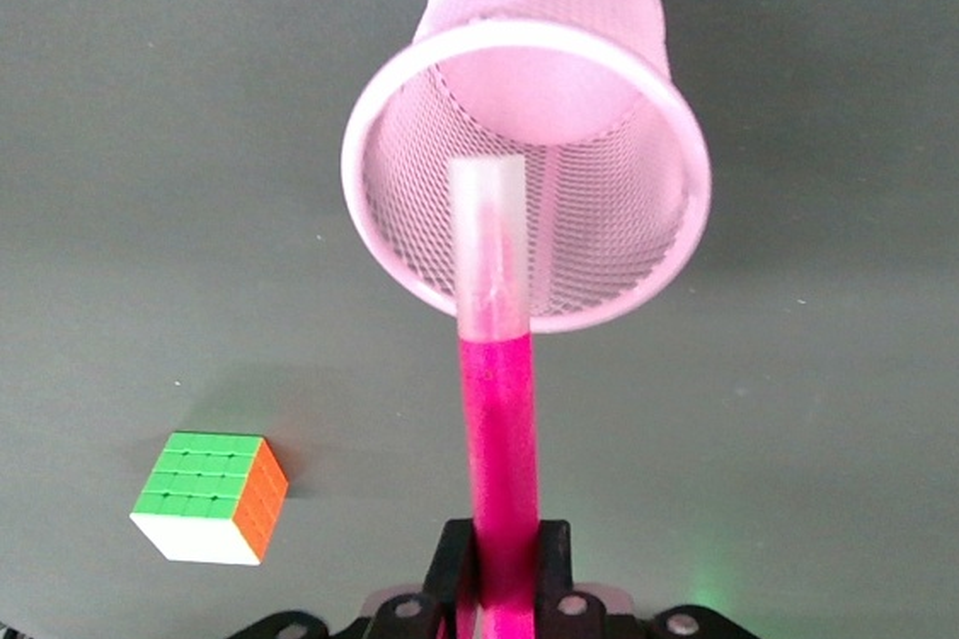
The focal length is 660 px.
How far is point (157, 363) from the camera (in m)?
0.363
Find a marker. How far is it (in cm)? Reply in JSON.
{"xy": [505, 450], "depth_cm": 13.3}
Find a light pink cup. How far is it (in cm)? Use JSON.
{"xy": [562, 24], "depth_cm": 12.7}
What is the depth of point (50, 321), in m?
0.340
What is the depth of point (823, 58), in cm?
22.5
